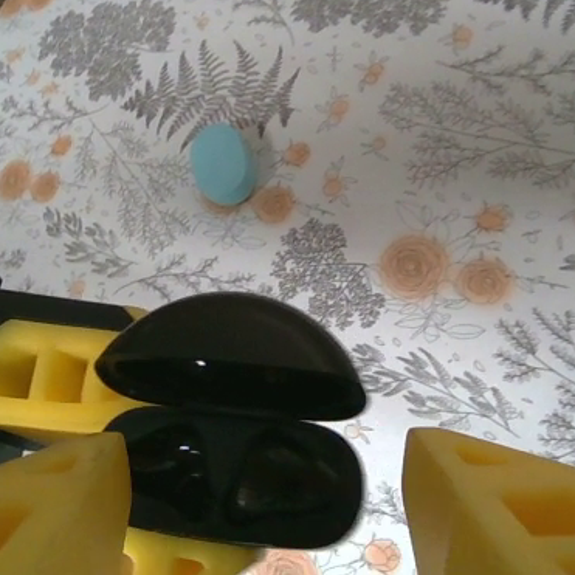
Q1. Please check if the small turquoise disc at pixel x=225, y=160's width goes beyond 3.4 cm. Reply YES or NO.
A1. YES

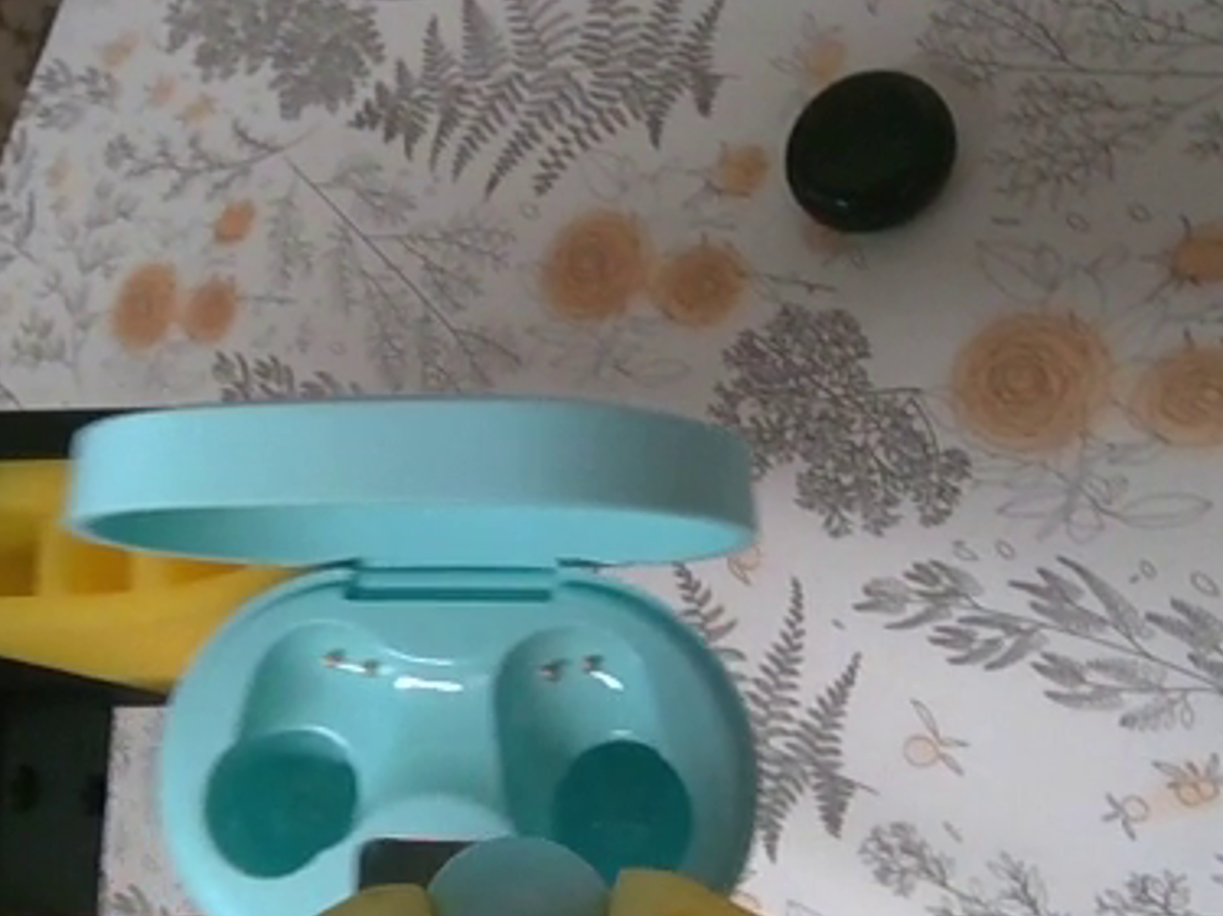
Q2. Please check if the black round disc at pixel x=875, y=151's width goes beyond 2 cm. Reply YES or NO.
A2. YES

